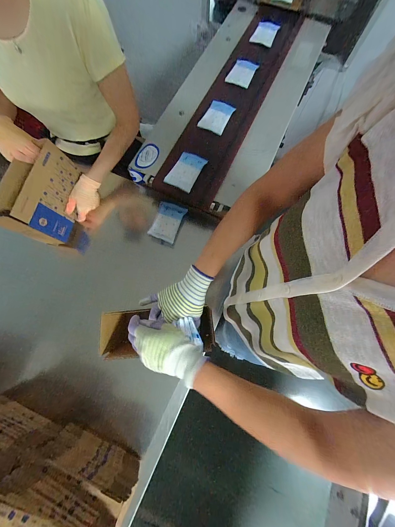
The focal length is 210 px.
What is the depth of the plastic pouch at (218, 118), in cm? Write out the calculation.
Edge pixels: (224, 102), (208, 131)
Physical size ≈ 11.2 cm
Apparent size = √((224 - 208)² + (131 - 102)²) = 33 px
Distance from the camera = focal length · physical size / apparent size = 210 · 11.2 / 33 = 71.3 cm
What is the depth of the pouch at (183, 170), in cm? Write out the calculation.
Edge pixels: (196, 154), (176, 188)
Physical size ≈ 12.0 cm
Apparent size = √((196 - 176)² + (188 - 154)²) = 39 px
Distance from the camera = focal length · physical size / apparent size = 210 · 12.0 / 39 = 64.6 cm
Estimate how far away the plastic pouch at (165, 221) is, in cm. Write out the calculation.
Edge pixels: (175, 204), (160, 241)
Physical size ≈ 12.9 cm
Apparent size = √((175 - 160)² + (241 - 204)²) = 40 px
Distance from the camera = focal length · physical size / apparent size = 210 · 12.9 / 40 = 67.7 cm
